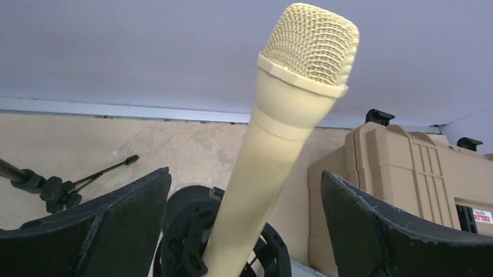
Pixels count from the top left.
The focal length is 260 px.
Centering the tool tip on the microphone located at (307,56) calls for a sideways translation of 2.9 cm right.
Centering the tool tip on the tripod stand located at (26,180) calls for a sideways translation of 21.4 cm left.
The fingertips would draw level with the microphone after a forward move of 2.2 cm.
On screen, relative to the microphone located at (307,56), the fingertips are lower.
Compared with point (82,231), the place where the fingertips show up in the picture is higher.
